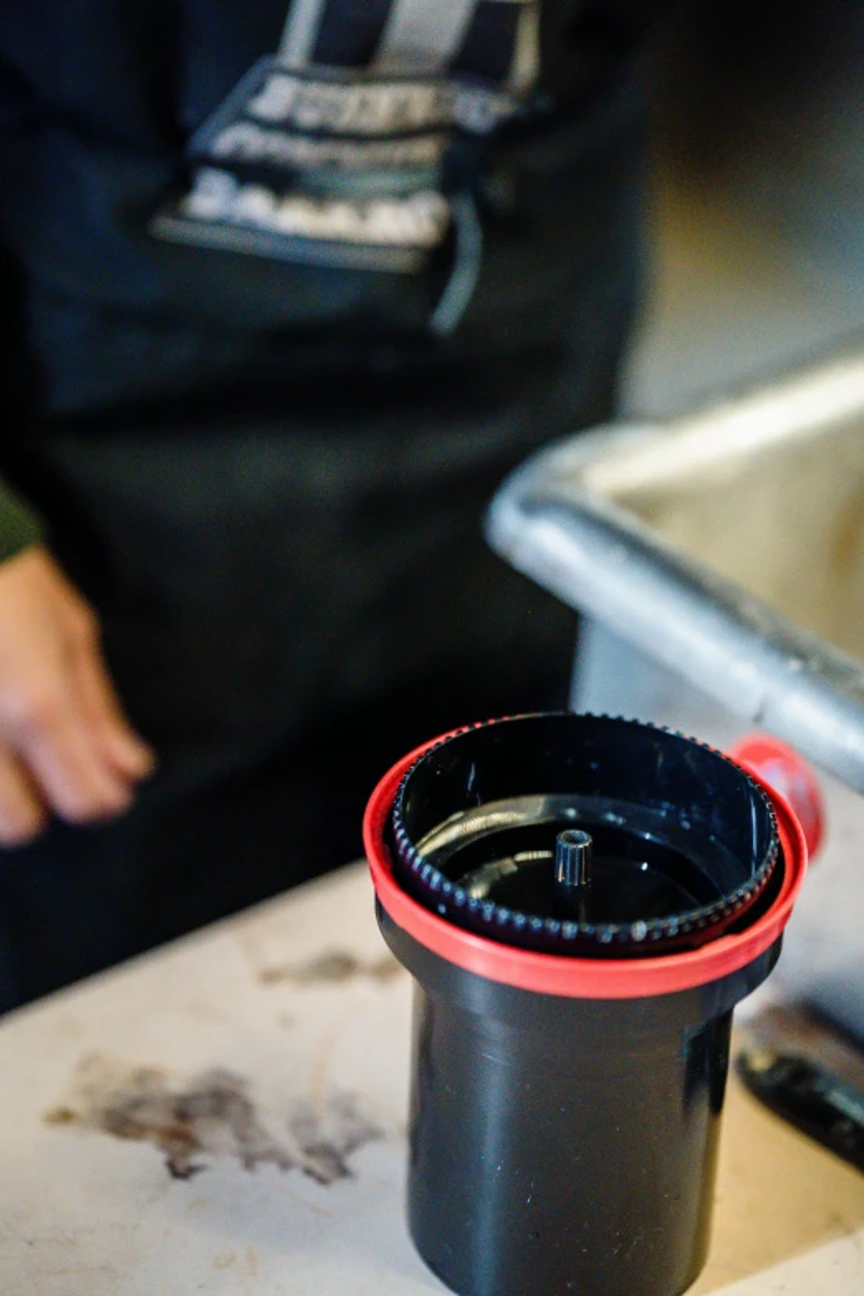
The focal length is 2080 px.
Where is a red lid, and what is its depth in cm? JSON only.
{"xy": [565, 967], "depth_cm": 50.6}
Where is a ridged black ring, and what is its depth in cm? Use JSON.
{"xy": [590, 775], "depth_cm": 59.3}
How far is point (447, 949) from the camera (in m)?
0.518
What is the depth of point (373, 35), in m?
0.873
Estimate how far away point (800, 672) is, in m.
0.646
